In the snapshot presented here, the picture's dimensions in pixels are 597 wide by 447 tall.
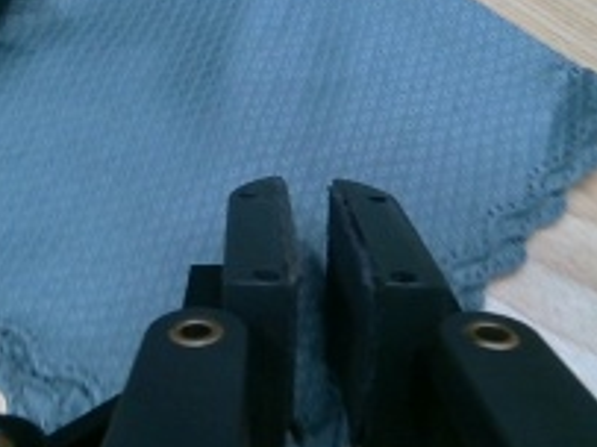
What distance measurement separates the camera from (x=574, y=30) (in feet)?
0.480

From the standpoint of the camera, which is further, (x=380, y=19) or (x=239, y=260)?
(x=380, y=19)

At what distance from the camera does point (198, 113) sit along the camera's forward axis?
123 mm

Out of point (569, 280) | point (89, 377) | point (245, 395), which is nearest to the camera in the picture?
point (245, 395)

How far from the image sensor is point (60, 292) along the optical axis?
0.100 m

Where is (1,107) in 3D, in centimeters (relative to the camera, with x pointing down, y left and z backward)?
(-2.4, 6.0, -12.5)

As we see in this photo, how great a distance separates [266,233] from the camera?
3.30 inches

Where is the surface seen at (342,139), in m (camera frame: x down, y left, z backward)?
(-0.015, -0.008, -0.117)

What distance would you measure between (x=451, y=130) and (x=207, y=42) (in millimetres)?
57

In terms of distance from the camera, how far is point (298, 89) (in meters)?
0.125

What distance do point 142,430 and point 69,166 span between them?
2.82 inches

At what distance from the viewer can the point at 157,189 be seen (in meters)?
0.112

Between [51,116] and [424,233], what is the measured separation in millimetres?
74

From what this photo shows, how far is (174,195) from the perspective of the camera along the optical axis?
0.111 m

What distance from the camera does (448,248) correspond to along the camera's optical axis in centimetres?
10.8

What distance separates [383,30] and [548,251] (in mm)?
55

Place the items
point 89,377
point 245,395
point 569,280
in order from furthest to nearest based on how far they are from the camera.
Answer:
point 569,280 > point 89,377 > point 245,395

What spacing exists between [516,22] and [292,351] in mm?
107

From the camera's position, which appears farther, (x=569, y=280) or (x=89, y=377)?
(x=569, y=280)

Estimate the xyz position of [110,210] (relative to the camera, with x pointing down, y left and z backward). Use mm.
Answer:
(-2, 33, -109)

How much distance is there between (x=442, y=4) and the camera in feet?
0.454
